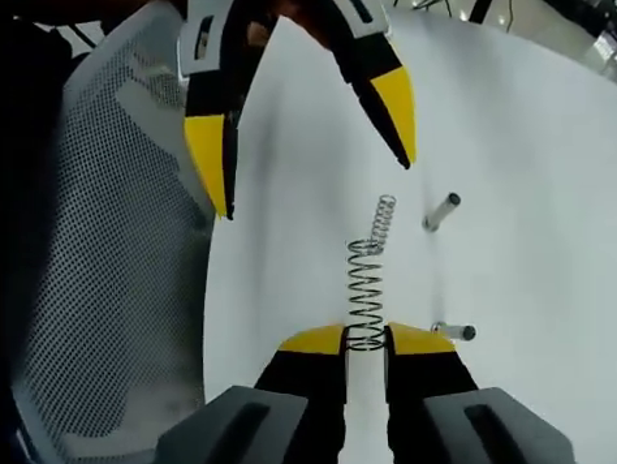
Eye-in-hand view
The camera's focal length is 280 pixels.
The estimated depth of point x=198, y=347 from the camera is 10.3 inches.
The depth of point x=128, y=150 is 7.9 inches.
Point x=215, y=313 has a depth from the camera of 9.1 inches.
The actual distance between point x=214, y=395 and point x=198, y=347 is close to 2.6 inches.
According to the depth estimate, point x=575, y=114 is 10.9 inches from the camera.
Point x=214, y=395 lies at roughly 8.2 inches from the camera.
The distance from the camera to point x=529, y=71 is 12.2 inches.
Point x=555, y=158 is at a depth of 10.0 inches.
